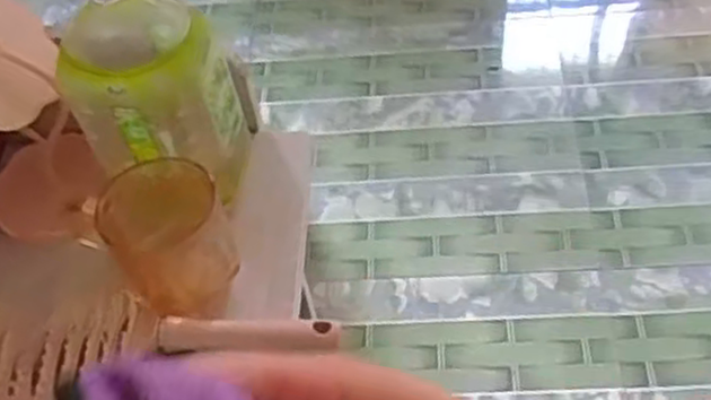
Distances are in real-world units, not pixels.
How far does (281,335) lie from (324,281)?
2.545 feet

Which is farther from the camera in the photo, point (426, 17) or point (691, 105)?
point (426, 17)

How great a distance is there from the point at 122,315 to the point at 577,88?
3.942 ft

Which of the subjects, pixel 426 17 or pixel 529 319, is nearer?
pixel 529 319

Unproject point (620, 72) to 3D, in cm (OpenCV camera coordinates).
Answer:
(49.9, -23.9, 157.0)

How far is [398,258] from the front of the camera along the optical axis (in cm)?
133.3

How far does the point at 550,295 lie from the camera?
127.1cm

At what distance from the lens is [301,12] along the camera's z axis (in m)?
1.791

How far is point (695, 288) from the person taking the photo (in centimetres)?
125.1

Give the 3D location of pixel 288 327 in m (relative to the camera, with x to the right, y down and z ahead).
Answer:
(-0.043, 0.081, 0.541)

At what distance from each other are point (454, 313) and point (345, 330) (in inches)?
6.49

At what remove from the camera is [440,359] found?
1210 millimetres

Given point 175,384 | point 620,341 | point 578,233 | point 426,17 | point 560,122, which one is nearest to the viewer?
point 175,384

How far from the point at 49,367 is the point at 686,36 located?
4.704 feet

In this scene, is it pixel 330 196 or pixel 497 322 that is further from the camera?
pixel 330 196

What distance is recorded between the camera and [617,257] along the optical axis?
4.252ft

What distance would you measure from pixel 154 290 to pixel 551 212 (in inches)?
36.86

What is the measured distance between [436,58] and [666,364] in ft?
2.412

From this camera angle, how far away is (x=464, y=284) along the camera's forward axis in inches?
50.82

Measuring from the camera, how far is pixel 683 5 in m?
1.648

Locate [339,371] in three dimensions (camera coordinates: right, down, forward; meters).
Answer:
(-0.005, 0.048, 0.241)

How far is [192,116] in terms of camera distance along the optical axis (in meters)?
0.541

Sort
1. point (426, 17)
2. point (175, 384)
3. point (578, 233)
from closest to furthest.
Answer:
point (175, 384), point (578, 233), point (426, 17)
